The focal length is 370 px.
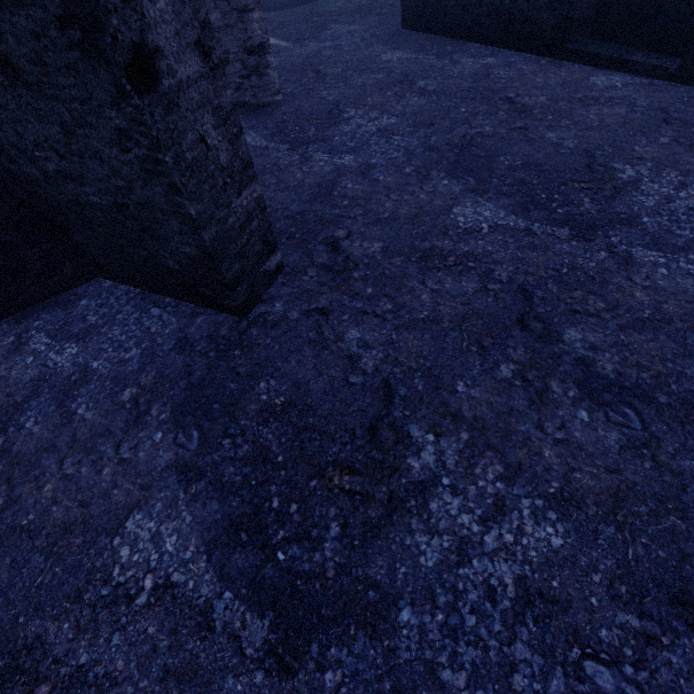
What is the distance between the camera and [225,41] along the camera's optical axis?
15.2ft

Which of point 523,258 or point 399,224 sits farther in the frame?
point 399,224

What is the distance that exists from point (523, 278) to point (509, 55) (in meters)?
4.88

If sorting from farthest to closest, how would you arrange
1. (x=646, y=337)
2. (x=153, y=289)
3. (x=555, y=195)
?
(x=555, y=195) → (x=153, y=289) → (x=646, y=337)

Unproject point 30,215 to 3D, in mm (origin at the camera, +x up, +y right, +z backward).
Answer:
(1008, -2412, -2765)

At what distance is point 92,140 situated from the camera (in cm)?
193

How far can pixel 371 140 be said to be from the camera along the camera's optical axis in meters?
4.32

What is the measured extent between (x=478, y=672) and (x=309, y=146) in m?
4.86

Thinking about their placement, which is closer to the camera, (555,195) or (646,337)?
(646,337)

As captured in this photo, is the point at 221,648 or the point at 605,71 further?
the point at 605,71

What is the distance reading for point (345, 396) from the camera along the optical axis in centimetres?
229

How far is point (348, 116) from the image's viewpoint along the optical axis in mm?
4815

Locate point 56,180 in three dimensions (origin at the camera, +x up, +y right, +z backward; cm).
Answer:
(109, -190, -237)

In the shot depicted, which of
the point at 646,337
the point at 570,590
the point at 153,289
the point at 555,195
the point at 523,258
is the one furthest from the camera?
the point at 555,195

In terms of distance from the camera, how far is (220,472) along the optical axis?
6.88 feet

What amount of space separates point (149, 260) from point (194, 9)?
1.57 meters

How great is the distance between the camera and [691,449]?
1.88 meters

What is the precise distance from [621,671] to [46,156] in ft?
12.6

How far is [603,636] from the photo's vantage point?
1.50 meters

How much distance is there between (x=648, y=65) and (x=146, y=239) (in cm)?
599

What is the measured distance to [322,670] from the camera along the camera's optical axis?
1539 mm

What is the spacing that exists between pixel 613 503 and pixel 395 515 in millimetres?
1038

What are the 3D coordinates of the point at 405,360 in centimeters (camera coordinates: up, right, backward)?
(-9, 38, -240)
